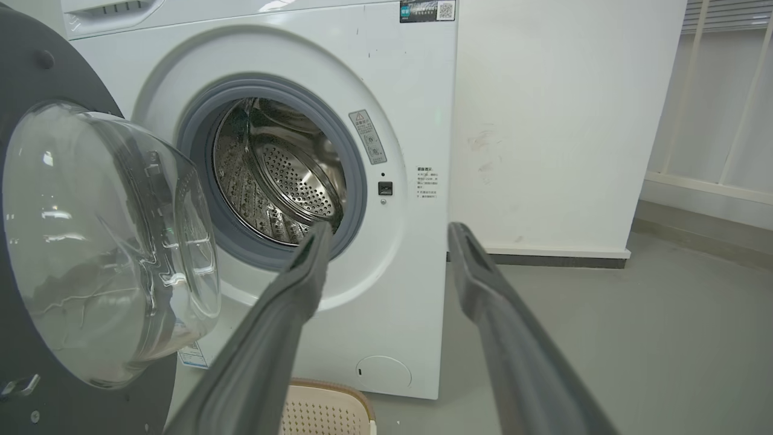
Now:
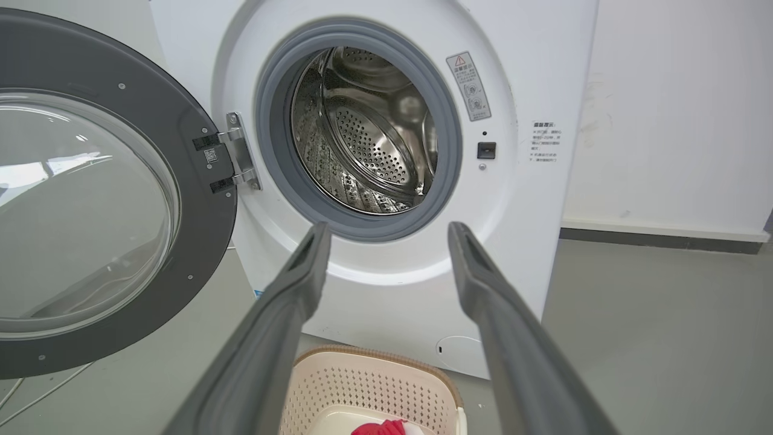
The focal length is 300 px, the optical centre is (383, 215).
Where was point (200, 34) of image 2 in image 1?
[121, 76]
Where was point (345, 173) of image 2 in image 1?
[272, 206]
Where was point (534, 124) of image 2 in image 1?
[417, 168]
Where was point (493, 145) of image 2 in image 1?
[390, 184]
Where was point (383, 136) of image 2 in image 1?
[308, 172]
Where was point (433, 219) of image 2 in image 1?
[345, 248]
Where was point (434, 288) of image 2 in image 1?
[350, 311]
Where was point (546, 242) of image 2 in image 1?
[437, 266]
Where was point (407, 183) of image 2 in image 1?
[332, 216]
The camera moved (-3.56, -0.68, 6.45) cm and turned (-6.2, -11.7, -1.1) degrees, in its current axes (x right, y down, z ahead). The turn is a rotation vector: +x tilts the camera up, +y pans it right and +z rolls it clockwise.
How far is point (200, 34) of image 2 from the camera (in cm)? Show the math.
In image 1: (121, 76)
Lens distortion: too large to triangulate
Depth by eye ~ 43.6 cm
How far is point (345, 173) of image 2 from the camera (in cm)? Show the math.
In image 1: (272, 206)
Lens distortion: small
Without the rotation = (272, 206) rotated by (6.2, 11.7, 1.1) degrees = (337, 173)
Parallax in x = 337 - 345 = -8 px, too small to triangulate
Depth by eye ~ 86.2 cm
